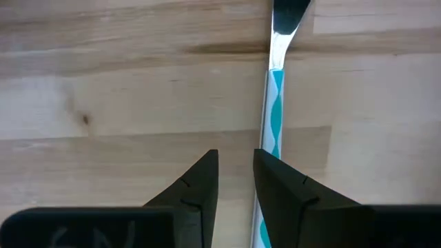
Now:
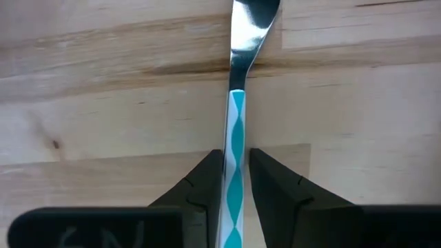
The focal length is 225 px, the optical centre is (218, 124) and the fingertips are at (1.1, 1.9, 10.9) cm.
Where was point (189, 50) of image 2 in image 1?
[225, 31]
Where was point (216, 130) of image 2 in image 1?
[250, 109]
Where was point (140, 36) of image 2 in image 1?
[179, 15]
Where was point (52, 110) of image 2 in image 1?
[85, 85]
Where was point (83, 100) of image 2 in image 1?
[117, 76]
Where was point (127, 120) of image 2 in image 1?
[161, 97]
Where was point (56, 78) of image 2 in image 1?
[93, 53]
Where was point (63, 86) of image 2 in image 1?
[99, 61]
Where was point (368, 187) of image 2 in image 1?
[381, 170]
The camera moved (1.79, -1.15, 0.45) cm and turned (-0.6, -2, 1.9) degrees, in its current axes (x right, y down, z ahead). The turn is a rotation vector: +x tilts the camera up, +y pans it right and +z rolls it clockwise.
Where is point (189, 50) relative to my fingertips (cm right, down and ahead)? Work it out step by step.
Same point in image 1: (225, 31)
Lens distortion: small
Corrected for the turn = (225, 31) rotated by (0.6, 2, -1.9) degrees = (230, 28)
Shift in x = 230 - 189 = 41 px
Pixels from centre = 230 - 218 = 12 px
Depth = (focal length * move right - pixels from centre * move ahead) / shift = (225 * 1.79 - 12 * 0.45) / 41 = (402.75 - 5.4) / 41 = 397.35 / 41 = 9.7 cm
Right of the camera = (x - centre x) * depth / focal length = (189 - 218) * 9.7 / 225 = -1.3 cm
Down from the camera = (y - centre y) * depth / focal length = (50 - 124) * 9.7 / 225 = -3.2 cm
From the fingertips = (right, down, depth) - fingertips = (-1.3, -3.2, 9.7) - (1.1, 1.9, 10.9) = (-2.4, -5.1, -1.2) cm
Would closing now pinch that exact spot? no
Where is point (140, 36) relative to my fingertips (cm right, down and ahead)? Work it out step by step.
Same point in image 1: (179, 15)
Lens distortion: small
Corrected for the turn = (179, 15) rotated by (0.6, 2, -1.9) degrees = (183, 14)
Shift in x = 183 - 140 = 43 px
Pixels from centre = 183 - 218 = -35 px
Depth = (focal length * move right - pixels from centre * move ahead) / shift = (225 * 1.79 - (-35) * 0.45) / 43 = (402.75 - (-15.75)) / 43 = 418.5 / 43 = 9.7 cm
Right of the camera = (x - centre x) * depth / focal length = (140 - 218) * 9.7 / 225 = -3.4 cm
Down from the camera = (y - centre y) * depth / focal length = (36 - 124) * 9.7 / 225 = -3.8 cm
From the fingertips = (right, down, depth) - fingertips = (-3.4, -3.8, 9.7) - (1.1, 1.9, 10.9) = (-4.5, -5.7, -1.2) cm
Would closing now pinch that exact spot? no
